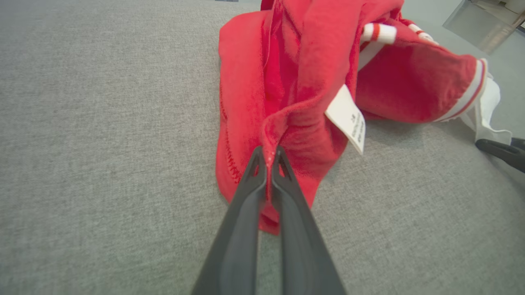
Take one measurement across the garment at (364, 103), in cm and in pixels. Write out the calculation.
True size ~ 16.3 cm
Edge pixels: (220, 103), (471, 103)
Size in the image = 471 - 220 = 251 px
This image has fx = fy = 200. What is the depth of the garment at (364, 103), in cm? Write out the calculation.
Distance = focal length * true size / size in the image = 200 * 16.3 / 251 = 13.0 cm
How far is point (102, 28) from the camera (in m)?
0.184
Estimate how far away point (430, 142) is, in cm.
17.1
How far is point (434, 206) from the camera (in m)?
0.137
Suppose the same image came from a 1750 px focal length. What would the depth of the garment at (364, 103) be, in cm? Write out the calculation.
Distance = focal length * true size / size in the image = 1750 * 16.3 / 251 = 113.6 cm
